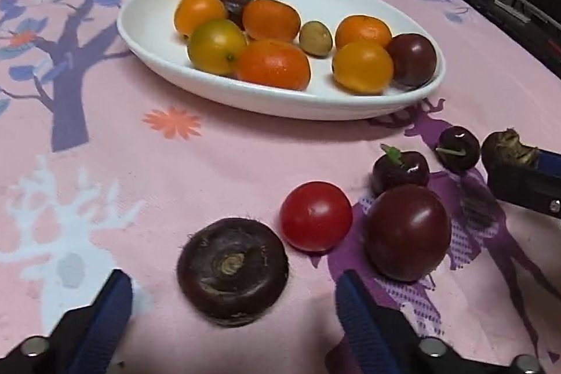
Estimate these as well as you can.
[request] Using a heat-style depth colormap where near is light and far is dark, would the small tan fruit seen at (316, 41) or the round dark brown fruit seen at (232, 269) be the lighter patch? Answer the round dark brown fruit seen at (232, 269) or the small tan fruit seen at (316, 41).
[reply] The round dark brown fruit.
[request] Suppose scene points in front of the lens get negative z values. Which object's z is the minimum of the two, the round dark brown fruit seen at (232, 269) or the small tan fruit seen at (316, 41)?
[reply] The small tan fruit.
